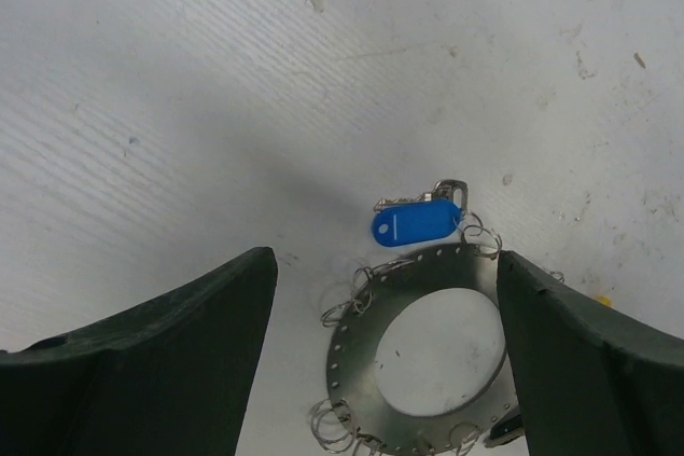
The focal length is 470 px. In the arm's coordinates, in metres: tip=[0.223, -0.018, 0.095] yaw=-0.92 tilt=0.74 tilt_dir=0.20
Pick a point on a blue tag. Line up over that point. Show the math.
Blue tag: pixel (414, 223)
Spot straight below the gripper: (325, 197)
Error right in the picture ≈ 0.047 m
Error up in the picture ≈ -0.017 m
Picture right, in the arm's axes = (cos(yaw), sin(yaw)) = (cos(-0.92), sin(-0.92)) = (0.606, -0.796)
Picture up, in the arm's axes = (-sin(yaw), cos(yaw)) = (0.796, 0.606)
Move = error right · picture right + error up · picture up = 0.047 · (0.606, -0.796) + (-0.017) · (0.796, 0.606) = (0.015, -0.048) m
Goal = tip + move = (0.223, -0.018) + (0.015, -0.048) = (0.238, -0.066) m
Length of the move = √(0.015² + (-0.048)²) = 0.050 m
Lined up to begin with (within 0.02 m)? 0.050 ≥ 0.02, so no
